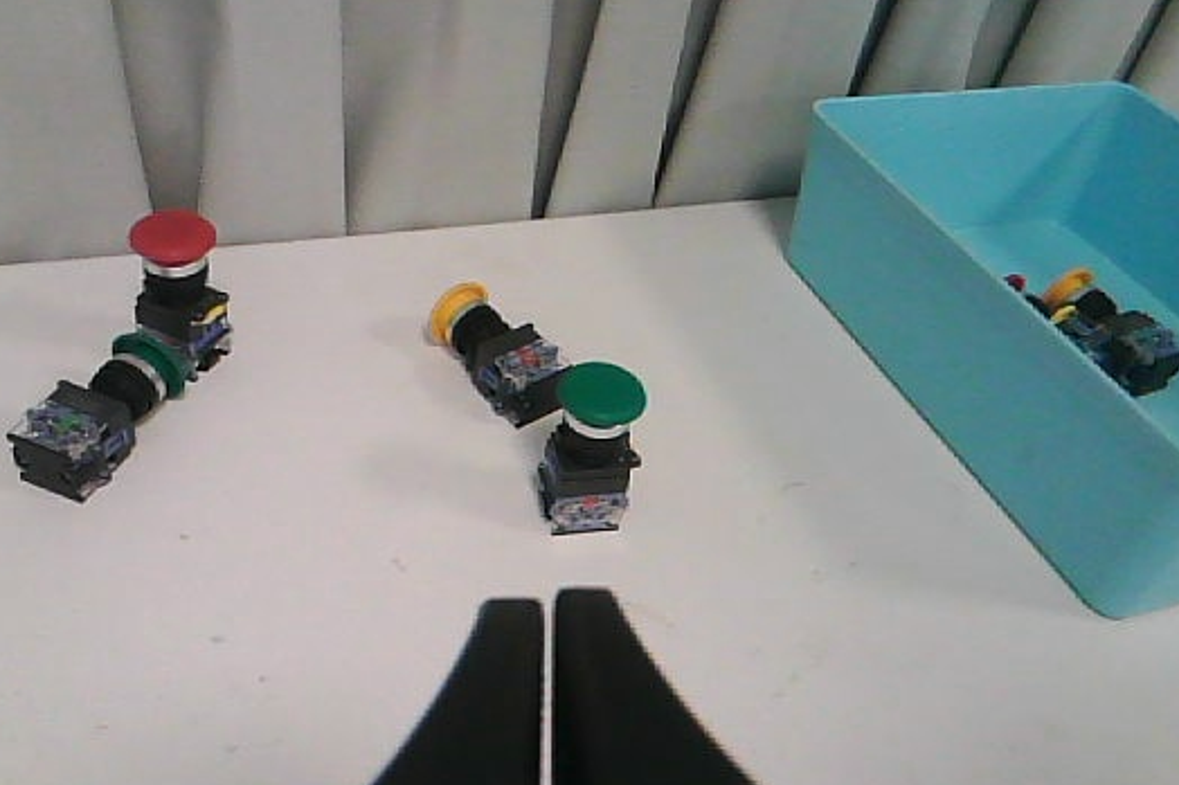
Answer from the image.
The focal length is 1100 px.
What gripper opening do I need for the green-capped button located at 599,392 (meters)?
0.04 m
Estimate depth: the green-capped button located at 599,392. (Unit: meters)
0.46 m
